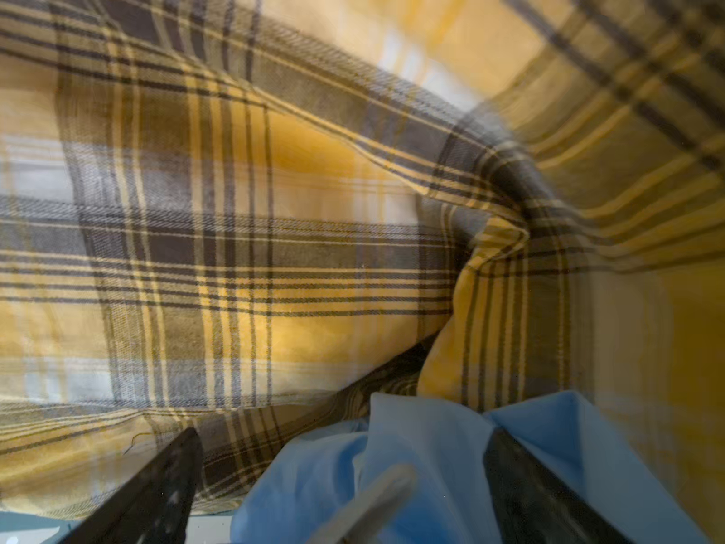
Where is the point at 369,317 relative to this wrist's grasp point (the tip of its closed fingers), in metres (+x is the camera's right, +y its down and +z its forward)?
(0.010, -0.022, 0.109)

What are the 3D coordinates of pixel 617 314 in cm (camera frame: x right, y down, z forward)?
(11.9, 1.9, 15.2)

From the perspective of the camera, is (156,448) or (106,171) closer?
(106,171)

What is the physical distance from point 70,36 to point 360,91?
136 mm

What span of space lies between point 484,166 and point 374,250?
0.256 ft

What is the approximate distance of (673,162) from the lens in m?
0.101

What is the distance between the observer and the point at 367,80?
139mm

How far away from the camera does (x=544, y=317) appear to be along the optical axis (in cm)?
16.5

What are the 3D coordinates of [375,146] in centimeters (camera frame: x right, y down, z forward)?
(0.6, -5.8, 15.2)

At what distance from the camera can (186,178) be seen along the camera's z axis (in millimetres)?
155

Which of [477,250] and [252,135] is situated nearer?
[252,135]

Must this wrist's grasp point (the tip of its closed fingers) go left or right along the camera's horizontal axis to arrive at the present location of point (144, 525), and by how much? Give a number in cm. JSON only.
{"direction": "left", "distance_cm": 4.7}

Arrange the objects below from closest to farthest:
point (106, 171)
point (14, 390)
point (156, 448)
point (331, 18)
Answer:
point (331, 18) < point (106, 171) < point (14, 390) < point (156, 448)

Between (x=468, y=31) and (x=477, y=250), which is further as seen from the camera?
(x=477, y=250)

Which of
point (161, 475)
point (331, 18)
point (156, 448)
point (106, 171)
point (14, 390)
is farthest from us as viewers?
point (156, 448)

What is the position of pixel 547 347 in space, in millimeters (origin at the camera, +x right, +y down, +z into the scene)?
(91, 35, 159)

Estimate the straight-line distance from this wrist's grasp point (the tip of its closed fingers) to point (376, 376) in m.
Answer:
0.155

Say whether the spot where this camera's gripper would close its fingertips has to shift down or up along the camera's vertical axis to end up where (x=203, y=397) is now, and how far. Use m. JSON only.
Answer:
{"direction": "down", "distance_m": 0.030}

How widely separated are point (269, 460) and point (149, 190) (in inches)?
8.49

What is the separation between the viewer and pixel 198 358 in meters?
0.191

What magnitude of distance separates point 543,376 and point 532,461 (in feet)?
0.279

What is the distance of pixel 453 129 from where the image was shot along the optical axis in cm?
15.5

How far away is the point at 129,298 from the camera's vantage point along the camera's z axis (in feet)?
0.557

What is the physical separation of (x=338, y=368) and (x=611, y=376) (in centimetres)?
14.6

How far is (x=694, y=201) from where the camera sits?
4.23 inches

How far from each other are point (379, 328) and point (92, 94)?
19.6cm

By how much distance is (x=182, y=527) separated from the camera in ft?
0.276
